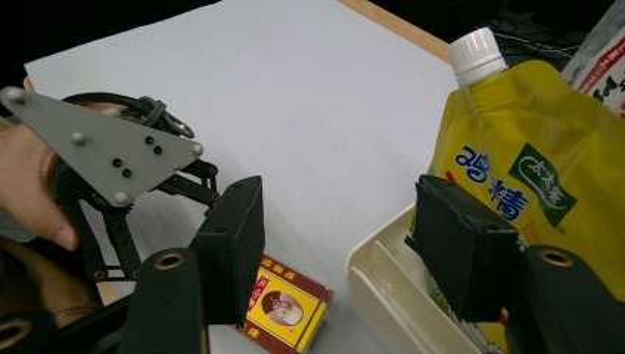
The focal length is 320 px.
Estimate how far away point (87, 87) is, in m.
0.45
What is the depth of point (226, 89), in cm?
44.8
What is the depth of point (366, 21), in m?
0.56
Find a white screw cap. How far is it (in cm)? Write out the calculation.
Pixel: (478, 62)
Edge pixels: (465, 35), (484, 77)
Size in pixels = √((484 − 465)² + (77 − 35)²) = 46 px
Physical size ≈ 2.1 cm
Distance = focal length × physical size / size in pixels = 320 × 2.1 / 46 = 14.6 cm
